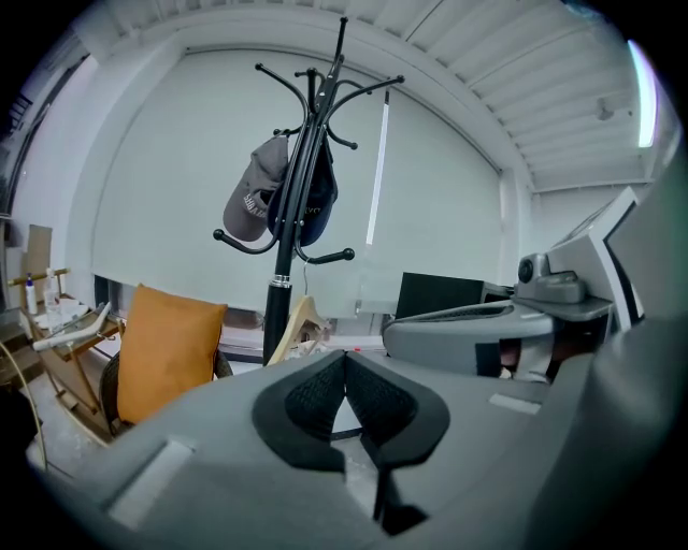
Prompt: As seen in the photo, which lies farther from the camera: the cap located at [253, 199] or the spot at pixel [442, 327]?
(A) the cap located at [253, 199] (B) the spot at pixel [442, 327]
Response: A

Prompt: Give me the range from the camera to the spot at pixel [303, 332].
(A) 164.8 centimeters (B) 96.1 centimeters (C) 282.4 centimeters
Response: B

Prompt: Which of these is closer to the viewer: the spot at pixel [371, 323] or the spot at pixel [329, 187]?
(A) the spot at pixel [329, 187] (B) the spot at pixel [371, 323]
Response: A

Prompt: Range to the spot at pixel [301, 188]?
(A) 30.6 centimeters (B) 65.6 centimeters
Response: A

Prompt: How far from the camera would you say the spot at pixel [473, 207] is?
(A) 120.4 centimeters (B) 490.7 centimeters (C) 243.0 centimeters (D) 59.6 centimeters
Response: A

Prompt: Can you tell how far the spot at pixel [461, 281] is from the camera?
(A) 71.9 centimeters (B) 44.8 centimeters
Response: B

